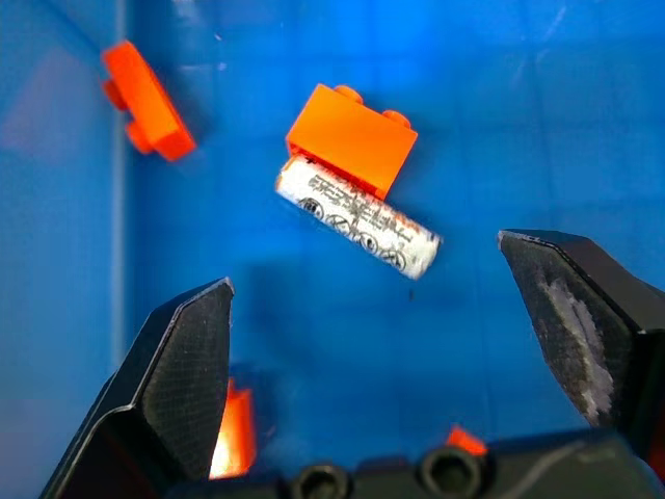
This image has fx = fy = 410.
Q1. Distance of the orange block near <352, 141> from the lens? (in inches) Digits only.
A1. 4.4

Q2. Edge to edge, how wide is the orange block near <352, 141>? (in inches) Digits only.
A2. 0.8

